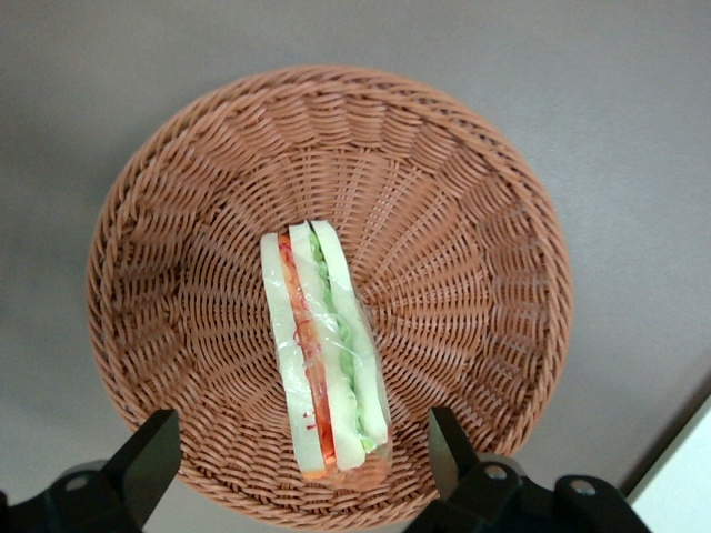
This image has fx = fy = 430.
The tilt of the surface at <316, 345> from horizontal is 53 deg.
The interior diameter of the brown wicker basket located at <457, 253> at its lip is 272 mm.
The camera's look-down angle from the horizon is 77 deg.
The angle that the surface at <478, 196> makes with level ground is 61 deg.
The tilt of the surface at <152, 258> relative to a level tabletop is 65 deg.
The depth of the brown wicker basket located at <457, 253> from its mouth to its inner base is 44 mm.
